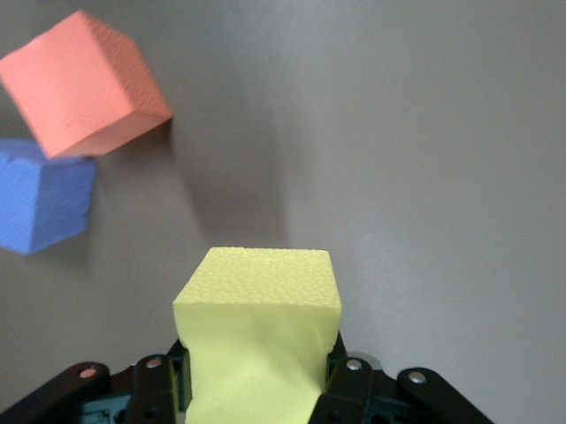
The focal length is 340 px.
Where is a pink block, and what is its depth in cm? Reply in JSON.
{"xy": [81, 86], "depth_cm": 19.4}
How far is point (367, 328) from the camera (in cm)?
28.1
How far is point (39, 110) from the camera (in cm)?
19.9
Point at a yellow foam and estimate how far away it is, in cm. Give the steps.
Position in the image: (256, 311)
Opposite edges: (179, 335), (336, 335)
Apparent size = 336 − 179 = 157 px
True size ≈ 5.5 cm
Distance = focal length × true size / apparent size = 340 × 5.5 / 157 = 11.9 cm
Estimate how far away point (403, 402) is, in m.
0.104
